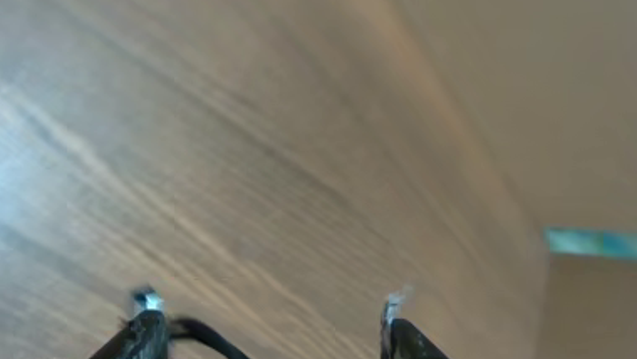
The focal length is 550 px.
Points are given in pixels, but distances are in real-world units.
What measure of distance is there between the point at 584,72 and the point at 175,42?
19.58 inches

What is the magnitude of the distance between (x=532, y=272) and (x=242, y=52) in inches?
28.56

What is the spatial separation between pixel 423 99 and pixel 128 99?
1.392 feet

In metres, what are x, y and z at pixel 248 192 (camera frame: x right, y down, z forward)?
(-0.062, 0.011, 0.478)

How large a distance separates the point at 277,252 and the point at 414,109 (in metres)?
0.293

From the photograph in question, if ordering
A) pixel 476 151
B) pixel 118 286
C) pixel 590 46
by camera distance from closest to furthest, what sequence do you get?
pixel 118 286 → pixel 590 46 → pixel 476 151

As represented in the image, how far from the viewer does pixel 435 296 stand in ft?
2.380

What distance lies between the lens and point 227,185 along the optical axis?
1.508 ft

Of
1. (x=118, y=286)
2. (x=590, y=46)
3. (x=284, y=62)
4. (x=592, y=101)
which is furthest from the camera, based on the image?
(x=592, y=101)

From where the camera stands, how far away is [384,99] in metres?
0.644

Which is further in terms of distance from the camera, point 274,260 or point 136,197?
point 274,260

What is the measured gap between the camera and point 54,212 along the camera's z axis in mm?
347

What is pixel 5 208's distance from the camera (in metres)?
0.323

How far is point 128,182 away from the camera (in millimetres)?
388

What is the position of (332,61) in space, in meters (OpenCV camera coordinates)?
(0.014, -0.125, 0.571)

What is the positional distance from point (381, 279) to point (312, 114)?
0.212 metres

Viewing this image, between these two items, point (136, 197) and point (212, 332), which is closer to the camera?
point (136, 197)

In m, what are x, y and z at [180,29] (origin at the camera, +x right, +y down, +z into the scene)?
(-0.111, -0.120, 0.424)

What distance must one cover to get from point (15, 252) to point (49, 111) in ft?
0.301

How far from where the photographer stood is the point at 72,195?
356 mm

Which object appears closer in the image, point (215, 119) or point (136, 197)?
point (136, 197)

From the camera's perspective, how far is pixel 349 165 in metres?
0.588

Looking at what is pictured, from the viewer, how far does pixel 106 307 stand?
14.73 inches
